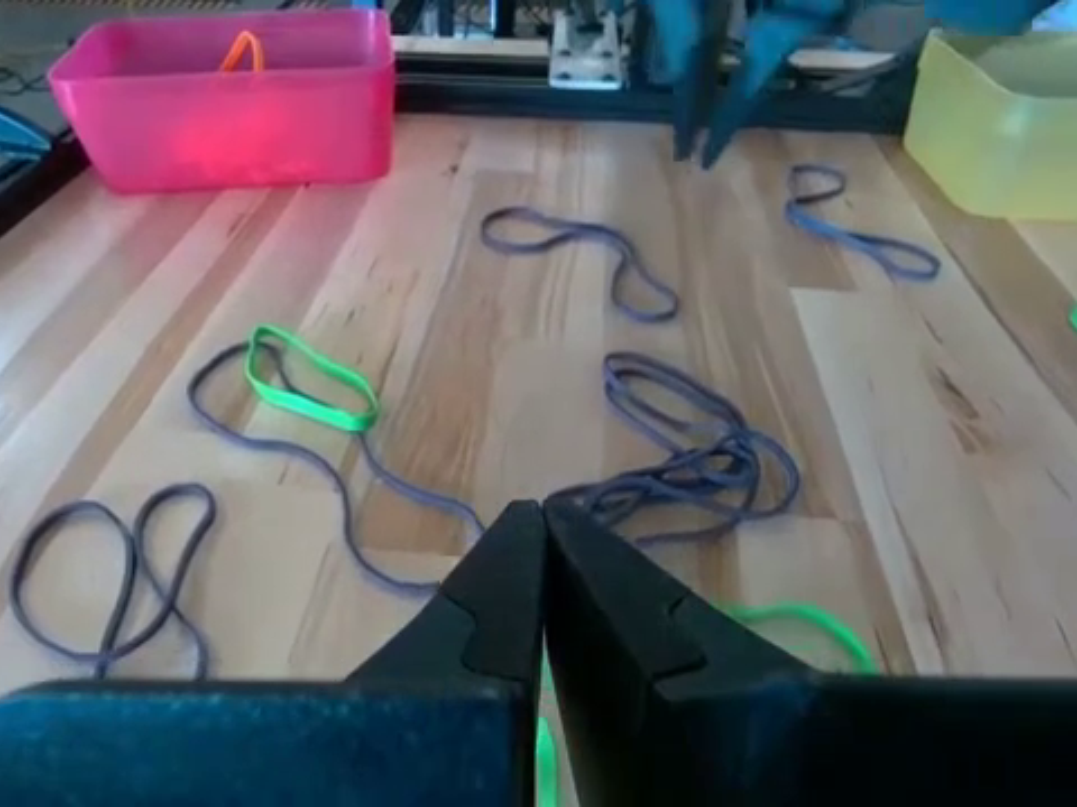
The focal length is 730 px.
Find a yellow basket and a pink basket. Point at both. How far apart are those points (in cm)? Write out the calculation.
Yellow basket: pixel (1051, 113), depth ≈ 35.0 cm
Pink basket: pixel (189, 126), depth ≈ 39.3 cm
Gap in the image plane ≈ 43.6 cm
Depth gap = 39.3 - 35.0 = 4.3 cm
Distance = sqrt(gap in the image plane^2 + depth gap^2) = sqrt(43.6^2 + 4.3^2) = 43.8 cm
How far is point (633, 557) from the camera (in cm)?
8.4
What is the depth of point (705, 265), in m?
0.362
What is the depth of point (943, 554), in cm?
23.0
